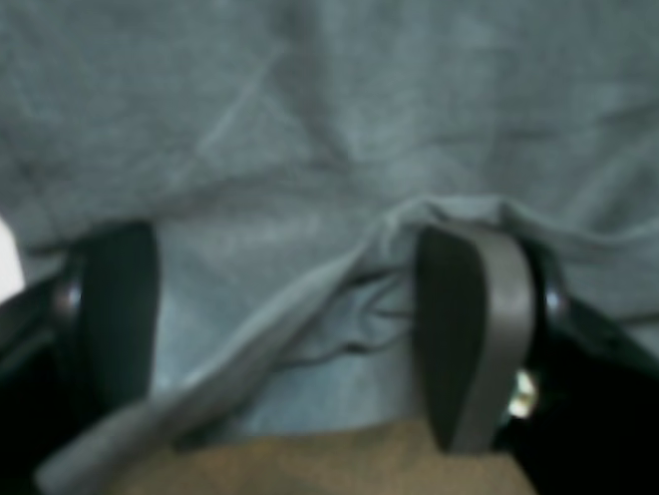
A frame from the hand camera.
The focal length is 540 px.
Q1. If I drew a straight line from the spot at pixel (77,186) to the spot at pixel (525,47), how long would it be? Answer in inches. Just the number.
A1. 3.2

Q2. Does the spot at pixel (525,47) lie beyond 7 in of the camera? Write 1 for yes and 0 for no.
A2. 0

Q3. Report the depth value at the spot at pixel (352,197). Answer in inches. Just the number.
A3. 4.1

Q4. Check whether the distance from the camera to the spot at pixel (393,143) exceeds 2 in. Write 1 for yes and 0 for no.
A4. 1

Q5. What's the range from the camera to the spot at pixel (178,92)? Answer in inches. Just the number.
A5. 3.7

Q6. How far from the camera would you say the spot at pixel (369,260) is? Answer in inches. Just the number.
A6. 4.2

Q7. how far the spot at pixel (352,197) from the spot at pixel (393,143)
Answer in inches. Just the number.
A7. 0.5

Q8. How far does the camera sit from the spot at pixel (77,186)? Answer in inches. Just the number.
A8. 3.8

